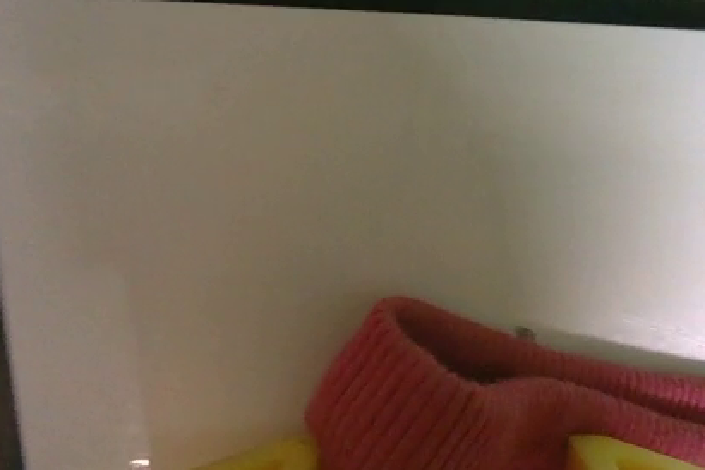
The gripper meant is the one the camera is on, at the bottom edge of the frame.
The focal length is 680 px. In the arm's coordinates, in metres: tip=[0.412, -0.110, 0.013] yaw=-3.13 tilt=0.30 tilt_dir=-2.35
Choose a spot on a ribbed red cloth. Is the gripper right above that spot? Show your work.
Ribbed red cloth: at (441, 417)
Where the gripper would land: (451, 467)
Error right in the picture ≈ -0.004 m
Error up in the picture ≈ 0.013 m
Picture right, in the arm's axes = (cos(yaw), sin(yaw)) = (cos(-3.13), sin(-3.13)) = (-1.000, -0.012)
Picture up, in the arm's axes = (-sin(yaw), cos(yaw)) = (0.012, -1.000)
Move = error right · picture right + error up · picture up = -0.004 · (-1.000, -0.012) + 0.013 · (0.012, -1.000) = (0.004, -0.013) m
Goal = tip + move = (0.412, -0.110) + (0.004, -0.013) = (0.416, -0.123) m
Distance to move = √(0.004² + (-0.013)²) = 0.014 m
Lined up (within 0.02 m)? 0.014 < 0.02, so yes
